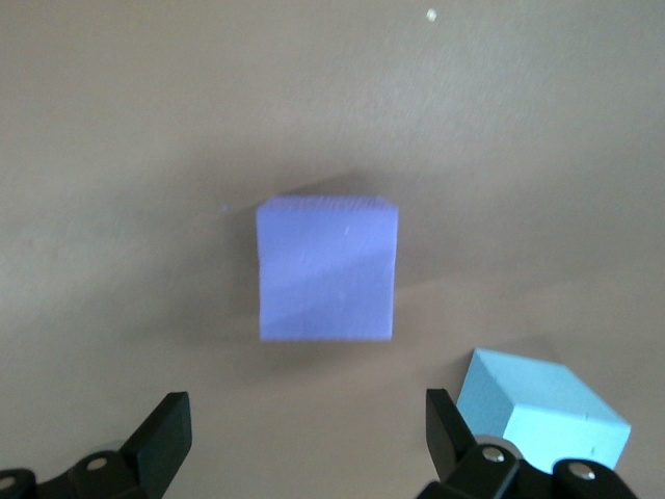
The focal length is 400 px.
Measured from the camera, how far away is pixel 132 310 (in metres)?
0.242

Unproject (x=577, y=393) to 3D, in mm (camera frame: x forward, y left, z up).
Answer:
(220, -134, -79)

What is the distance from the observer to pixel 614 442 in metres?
0.202

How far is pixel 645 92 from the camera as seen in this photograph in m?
0.210

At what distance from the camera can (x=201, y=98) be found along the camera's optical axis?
213 millimetres

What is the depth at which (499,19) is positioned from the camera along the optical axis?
202 millimetres

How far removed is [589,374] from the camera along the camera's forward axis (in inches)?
9.88

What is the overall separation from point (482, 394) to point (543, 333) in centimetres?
5.6

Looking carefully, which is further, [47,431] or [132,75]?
[47,431]

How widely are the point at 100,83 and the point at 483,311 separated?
0.818ft

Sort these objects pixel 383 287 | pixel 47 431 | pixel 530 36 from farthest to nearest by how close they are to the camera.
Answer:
pixel 47 431 → pixel 530 36 → pixel 383 287

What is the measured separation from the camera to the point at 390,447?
0.264m

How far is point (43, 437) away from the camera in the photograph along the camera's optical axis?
264mm

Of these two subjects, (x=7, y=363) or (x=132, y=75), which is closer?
(x=132, y=75)

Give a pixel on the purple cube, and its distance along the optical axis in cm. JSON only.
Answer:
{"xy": [327, 267], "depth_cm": 17.8}

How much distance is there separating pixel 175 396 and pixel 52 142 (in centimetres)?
16.7

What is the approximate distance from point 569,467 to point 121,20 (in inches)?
10.30

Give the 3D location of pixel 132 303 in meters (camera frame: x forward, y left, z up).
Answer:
(0.241, 0.122, -0.031)
